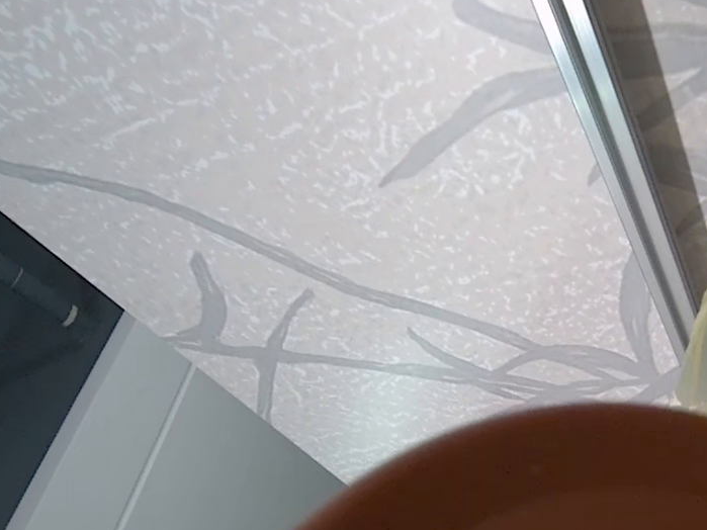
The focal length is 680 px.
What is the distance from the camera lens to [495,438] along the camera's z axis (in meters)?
0.066

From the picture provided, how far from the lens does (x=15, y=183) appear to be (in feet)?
2.367

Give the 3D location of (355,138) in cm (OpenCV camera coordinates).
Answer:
(0.8, -8.9, 57.2)

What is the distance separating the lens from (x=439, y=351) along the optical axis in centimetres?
73.1

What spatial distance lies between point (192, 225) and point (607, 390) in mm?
429

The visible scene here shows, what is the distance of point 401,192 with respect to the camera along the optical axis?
59.7 cm

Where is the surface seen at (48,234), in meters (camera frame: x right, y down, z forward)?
(-0.263, -0.018, 0.759)

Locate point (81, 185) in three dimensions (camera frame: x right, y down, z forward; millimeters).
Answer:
(-214, -55, 698)

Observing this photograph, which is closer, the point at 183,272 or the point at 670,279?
the point at 670,279

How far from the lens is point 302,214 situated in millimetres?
648

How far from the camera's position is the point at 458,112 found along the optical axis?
525 millimetres

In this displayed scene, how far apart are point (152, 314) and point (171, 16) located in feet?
1.123

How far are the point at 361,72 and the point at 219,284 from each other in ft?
0.960

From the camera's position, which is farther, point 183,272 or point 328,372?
point 328,372

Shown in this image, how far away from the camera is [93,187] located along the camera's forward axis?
0.697 meters

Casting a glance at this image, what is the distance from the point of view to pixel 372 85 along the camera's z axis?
53.4 centimetres

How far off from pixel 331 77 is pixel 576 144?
0.595 feet

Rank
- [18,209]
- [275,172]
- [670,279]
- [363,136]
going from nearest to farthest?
[670,279] < [363,136] < [275,172] < [18,209]

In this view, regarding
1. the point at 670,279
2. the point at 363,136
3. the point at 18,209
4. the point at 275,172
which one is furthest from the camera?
the point at 18,209

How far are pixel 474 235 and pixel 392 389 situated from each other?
262 mm

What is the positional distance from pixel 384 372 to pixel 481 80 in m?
0.372

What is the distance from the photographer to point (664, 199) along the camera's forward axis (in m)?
0.510
